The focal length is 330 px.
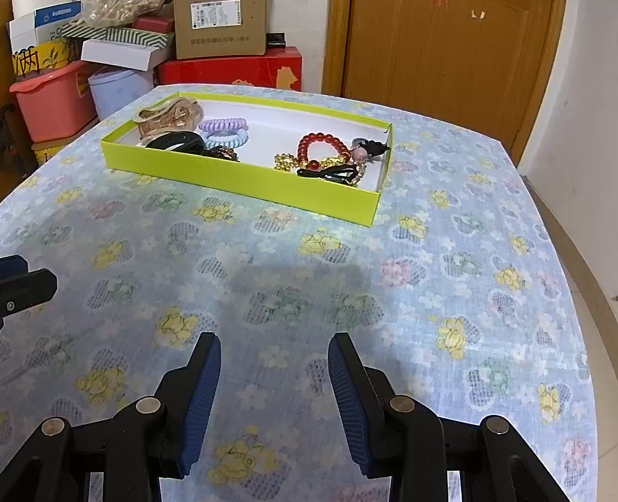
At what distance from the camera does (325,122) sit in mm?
359

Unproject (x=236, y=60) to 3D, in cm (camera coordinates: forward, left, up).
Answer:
(76.0, 18.1, 51.5)

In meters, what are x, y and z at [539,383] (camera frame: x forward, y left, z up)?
(0.170, -0.160, -0.087)

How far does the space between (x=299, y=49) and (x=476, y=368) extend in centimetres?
102.6

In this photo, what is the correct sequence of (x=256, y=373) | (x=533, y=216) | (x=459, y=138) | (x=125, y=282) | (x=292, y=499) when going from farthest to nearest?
(x=459, y=138)
(x=533, y=216)
(x=125, y=282)
(x=256, y=373)
(x=292, y=499)

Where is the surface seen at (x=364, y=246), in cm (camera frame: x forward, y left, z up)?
(24.4, -4.2, 0.3)

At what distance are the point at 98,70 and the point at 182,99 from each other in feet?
2.045

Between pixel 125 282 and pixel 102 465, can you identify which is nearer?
pixel 102 465

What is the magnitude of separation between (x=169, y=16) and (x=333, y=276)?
2.857 ft

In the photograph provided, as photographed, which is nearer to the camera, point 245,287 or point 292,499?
point 292,499

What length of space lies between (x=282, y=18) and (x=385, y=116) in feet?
2.200

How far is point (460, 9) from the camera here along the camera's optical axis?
772mm

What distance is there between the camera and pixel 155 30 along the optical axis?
63.3 centimetres

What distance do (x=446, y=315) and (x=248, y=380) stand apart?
0.135 m

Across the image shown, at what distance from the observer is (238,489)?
12.1cm

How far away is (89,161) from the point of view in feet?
0.998

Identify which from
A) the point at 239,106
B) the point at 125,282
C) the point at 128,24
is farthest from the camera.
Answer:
the point at 128,24

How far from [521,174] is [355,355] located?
1576 mm

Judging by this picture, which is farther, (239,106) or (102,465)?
(239,106)

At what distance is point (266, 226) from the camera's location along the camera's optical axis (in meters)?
0.249

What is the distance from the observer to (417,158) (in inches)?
13.99

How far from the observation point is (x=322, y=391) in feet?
0.534

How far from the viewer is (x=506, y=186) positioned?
34.4cm
